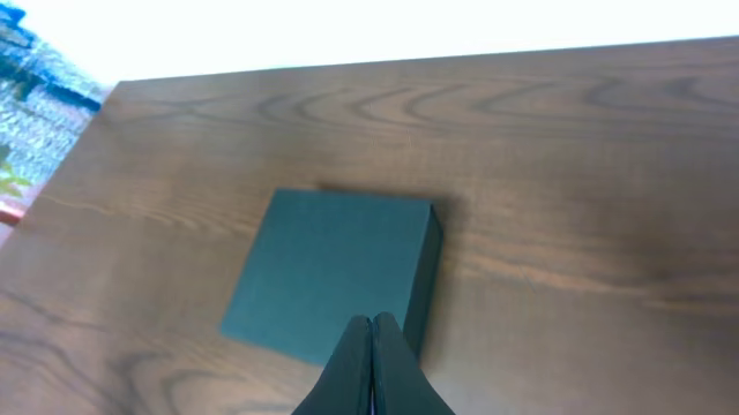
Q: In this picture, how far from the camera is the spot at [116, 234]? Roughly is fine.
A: Its depth is about 26 in.
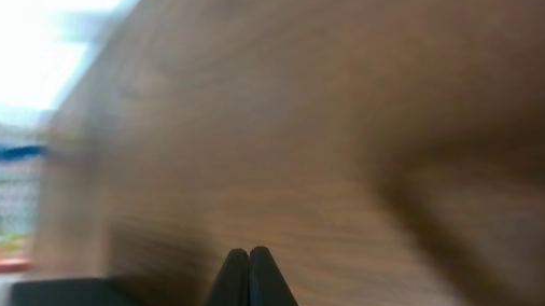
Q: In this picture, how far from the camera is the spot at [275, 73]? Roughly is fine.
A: Its depth is about 7 in.
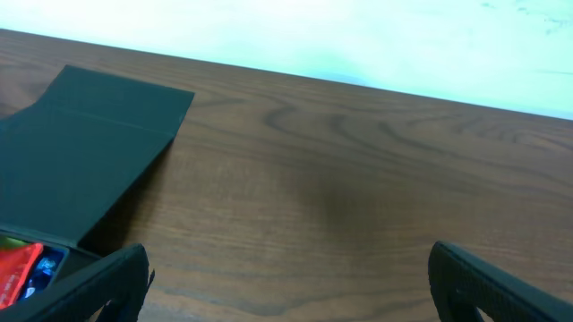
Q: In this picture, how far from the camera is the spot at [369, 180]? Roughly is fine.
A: Its depth is about 15 in.
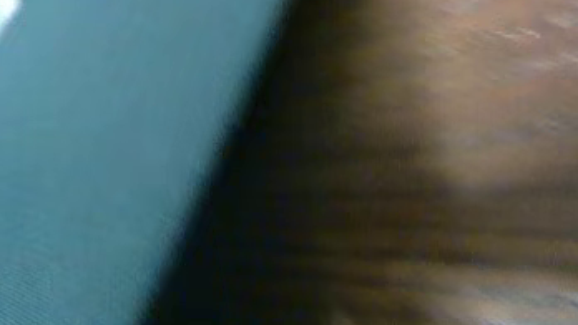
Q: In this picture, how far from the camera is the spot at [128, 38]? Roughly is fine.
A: Its depth is about 5 in.
